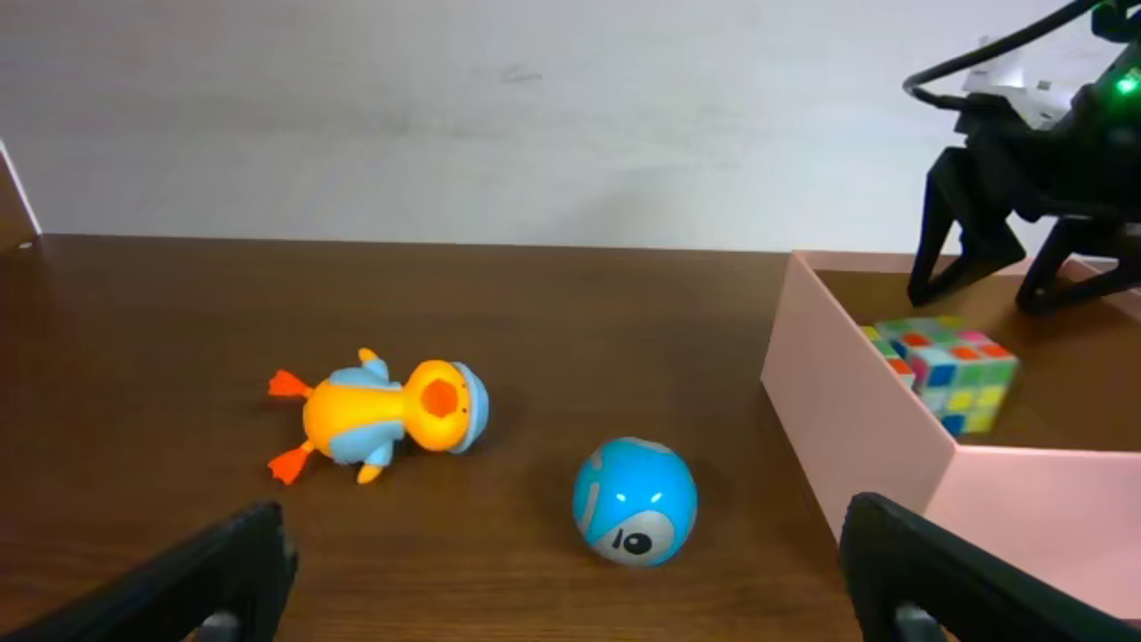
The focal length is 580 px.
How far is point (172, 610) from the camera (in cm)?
6.8
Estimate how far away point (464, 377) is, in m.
0.33
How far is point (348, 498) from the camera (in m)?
0.32
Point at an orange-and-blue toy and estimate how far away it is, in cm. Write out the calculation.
Pixel: (362, 409)
Endpoints: (303, 416), (487, 416)
Size in pixels = 487 - 303 = 184 px
Real size ≈ 10.0 cm
Distance from the camera = focal length * real size / size in pixels = 580 * 10.0 / 184 = 31.5 cm
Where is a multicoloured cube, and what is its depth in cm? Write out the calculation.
Pixel: (965, 366)
Endpoints: (914, 319), (998, 411)
Size in pixels = sqrt((998 - 914)^2 + (411 - 319)^2) = 125 px
Real size ≈ 7.4 cm
Distance from the camera = focal length * real size / size in pixels = 580 * 7.4 / 125 = 34.3 cm
